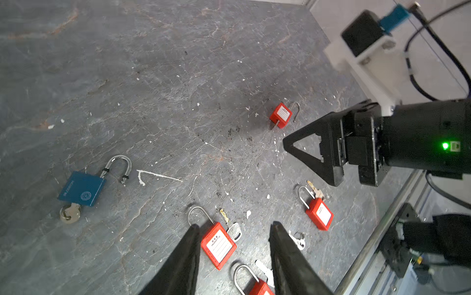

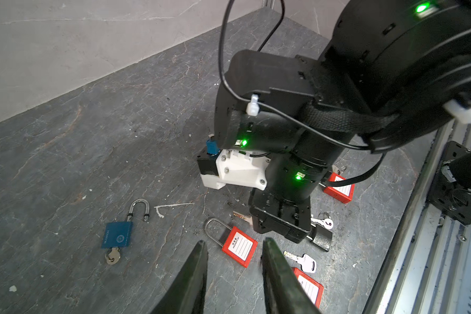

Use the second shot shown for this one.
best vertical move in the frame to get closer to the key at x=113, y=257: down
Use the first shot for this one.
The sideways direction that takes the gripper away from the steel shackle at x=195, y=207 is right.
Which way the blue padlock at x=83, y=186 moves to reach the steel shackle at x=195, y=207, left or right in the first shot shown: right.
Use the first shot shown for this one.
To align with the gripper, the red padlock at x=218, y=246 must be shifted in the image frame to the right.
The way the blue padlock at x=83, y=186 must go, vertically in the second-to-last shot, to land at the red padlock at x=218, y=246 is down.
